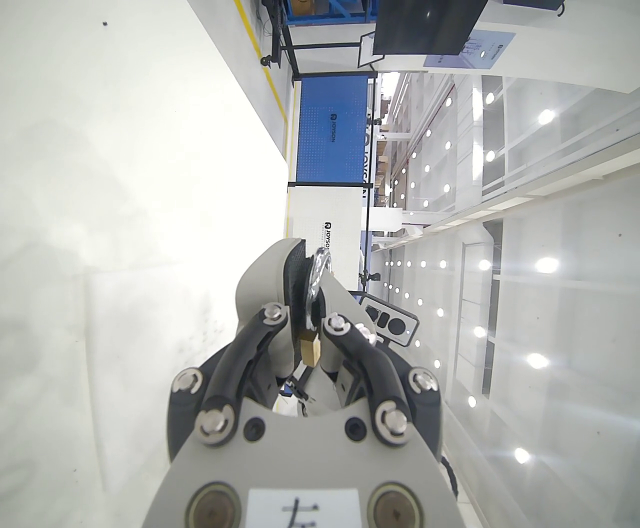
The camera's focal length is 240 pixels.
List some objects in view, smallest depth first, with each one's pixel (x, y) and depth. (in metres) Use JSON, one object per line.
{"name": "black monitor", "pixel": [403, 27], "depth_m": 1.904}
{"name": "cardboard box", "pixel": [299, 7], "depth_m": 2.179}
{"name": "blue metal rack", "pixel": [339, 12], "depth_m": 2.229}
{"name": "blue pegboard panel", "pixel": [332, 124], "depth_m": 3.149}
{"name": "white pegboard panel", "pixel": [330, 217], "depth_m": 3.221}

